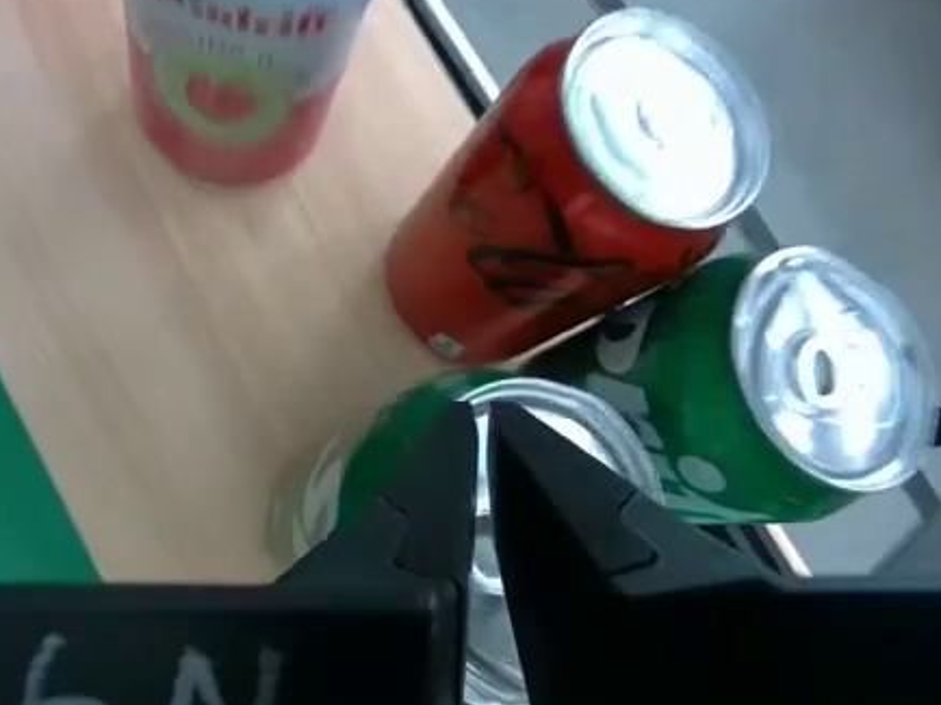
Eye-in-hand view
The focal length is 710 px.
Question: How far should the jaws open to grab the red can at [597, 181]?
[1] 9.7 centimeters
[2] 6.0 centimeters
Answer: 2

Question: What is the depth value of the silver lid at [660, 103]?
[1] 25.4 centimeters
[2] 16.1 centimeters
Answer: 2

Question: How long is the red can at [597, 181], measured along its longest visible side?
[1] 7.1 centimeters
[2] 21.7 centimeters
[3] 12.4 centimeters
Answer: 3

